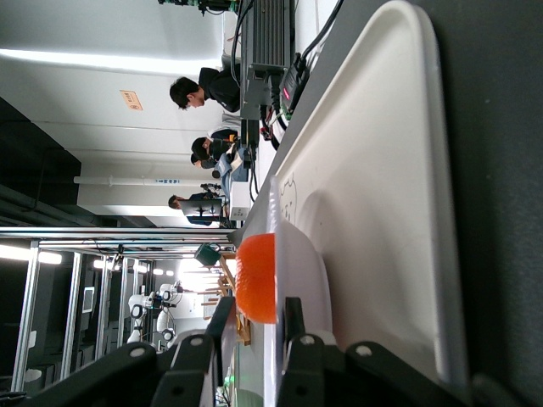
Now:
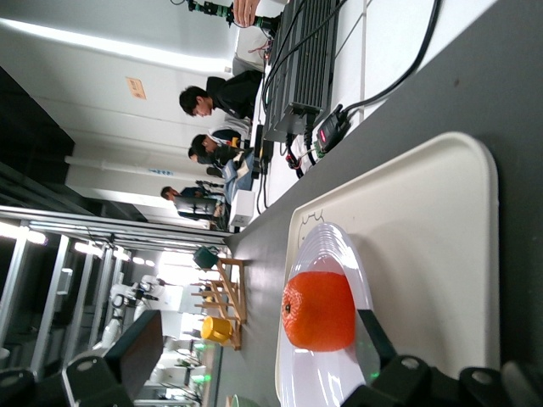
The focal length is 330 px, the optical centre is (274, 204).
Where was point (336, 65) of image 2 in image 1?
[296, 19]
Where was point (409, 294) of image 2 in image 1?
[366, 232]
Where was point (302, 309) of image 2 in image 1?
[256, 273]
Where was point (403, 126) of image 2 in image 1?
[348, 43]
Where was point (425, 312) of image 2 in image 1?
[382, 247]
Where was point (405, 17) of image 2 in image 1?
out of view
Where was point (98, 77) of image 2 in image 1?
[94, 94]
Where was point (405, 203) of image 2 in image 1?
[355, 126]
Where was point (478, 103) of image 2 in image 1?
out of view
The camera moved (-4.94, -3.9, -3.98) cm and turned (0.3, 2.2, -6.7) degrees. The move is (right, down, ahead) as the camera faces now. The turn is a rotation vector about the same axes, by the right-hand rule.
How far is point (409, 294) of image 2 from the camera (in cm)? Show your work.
Match in image 1: (366, 232)
Lens distortion: small
Without the rotation = (366, 232) rotated by (-0.3, -2.2, 6.7) degrees = (349, 243)
Disparity in x = 349 - 409 = -60 px
Pixels from centre = 349 - 274 = 75 px
Depth = (focal length * move right - pixels from centre * move ahead) / disparity = (330 * (-4.94) - 75 * (-3.98)) / (-60) = (-1630.2 - (-298.5)) / (-60) = -1331.7 / (-60) = 22.2 cm
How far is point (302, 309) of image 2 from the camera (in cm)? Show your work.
Match in image 1: (256, 273)
Lens distortion: small
Without the rotation = (256, 273) rotated by (-0.3, -2.2, 6.7) degrees = (235, 272)
Disparity in x = 235 - 302 = -67 px
Pixels from centre = 235 - 274 = -39 px
Depth = (focal length * move right - pixels from centre * move ahead) / disparity = (330 * (-4.94) - (-39) * (-3.98)) / (-67) = (-1630.2 - 155.22) / (-67) = -1785.42 / (-67) = 26.6 cm
